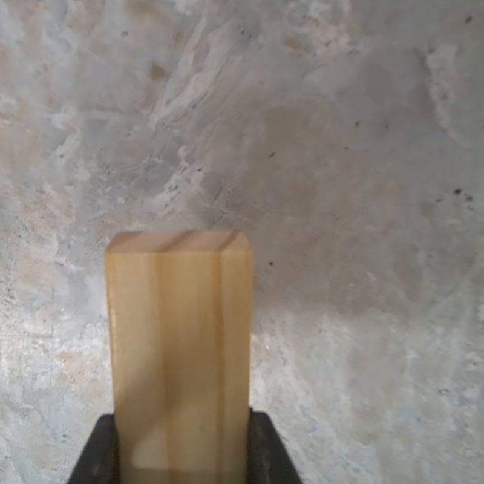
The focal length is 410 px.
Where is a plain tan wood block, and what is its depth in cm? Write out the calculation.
Pixel: (179, 279)
Endpoints: (112, 372), (249, 372)
Apparent size = 249 - 112 = 137 px
True size: about 2.8 cm
Distance = focal length * true size / apparent size = 410 * 2.8 / 137 = 8.4 cm
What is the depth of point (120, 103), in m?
0.124
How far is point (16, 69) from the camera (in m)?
0.125
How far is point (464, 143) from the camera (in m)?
0.116
